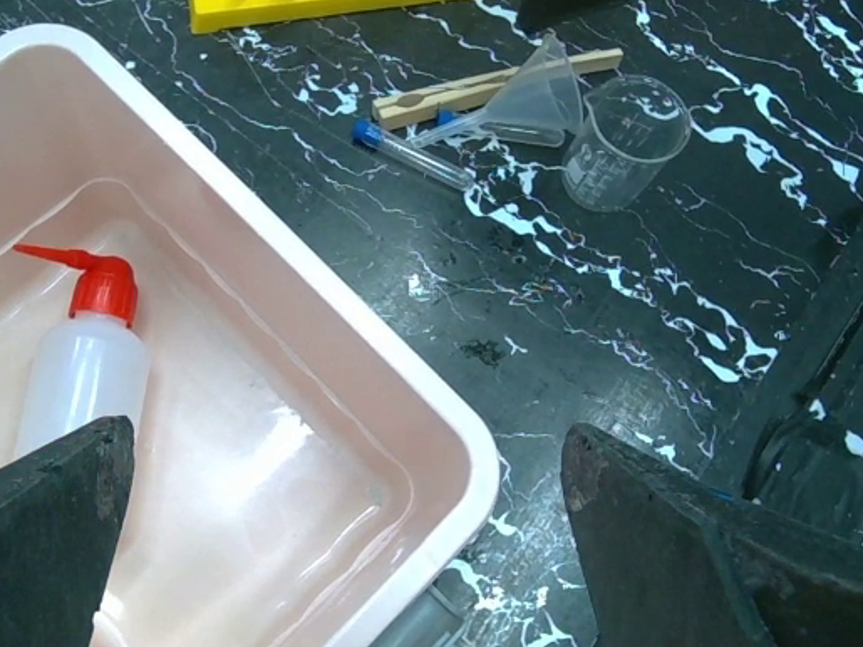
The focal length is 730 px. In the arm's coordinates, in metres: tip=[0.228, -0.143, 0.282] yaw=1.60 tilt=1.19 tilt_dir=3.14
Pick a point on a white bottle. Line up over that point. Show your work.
White bottle: pixel (89, 361)
Where the gripper would land: (318, 525)
Offset right in the picture ~ -0.123 m
Offset up in the picture ~ 0.082 m
Picture right, in the arm's axes = (cos(yaw), sin(yaw)) = (cos(1.60), sin(1.60)) = (-0.029, 1.000)
Picture up, in the arm's axes = (-sin(yaw), cos(yaw)) = (-1.000, -0.029)
Move = offset right * picture right + offset up * picture up = -0.123 * (-0.029, 1.000) + 0.082 * (-1.000, -0.029) = (-0.078, -0.125) m
Target = tip + move = (0.228, -0.143) + (-0.078, -0.125) = (0.150, -0.268) m
Length of the move = sqrt((-0.078)**2 + (-0.125)**2) = 0.147 m
Lined up already (within 0.02 m)? 0.147 >= 0.02, so no
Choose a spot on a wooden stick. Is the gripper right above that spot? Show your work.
Wooden stick: pixel (459, 96)
Where the gripper would land: (318, 525)
Offset right in the picture ~ 0.089 m
Offset up in the picture ~ 0.273 m
Picture right, in the arm's axes = (cos(yaw), sin(yaw)) = (cos(1.60), sin(1.60)) = (-0.029, 1.000)
Picture up, in the arm's axes = (-sin(yaw), cos(yaw)) = (-1.000, -0.029)
Move = offset right * picture right + offset up * picture up = 0.089 * (-0.029, 1.000) + 0.273 * (-1.000, -0.029) = (-0.276, 0.081) m
Target = tip + move = (0.228, -0.143) + (-0.276, 0.081) = (-0.048, -0.062) m
Length of the move = sqrt((-0.276)**2 + 0.081**2) = 0.288 m
Lined up (within 0.02 m)? 0.288 >= 0.02, so no
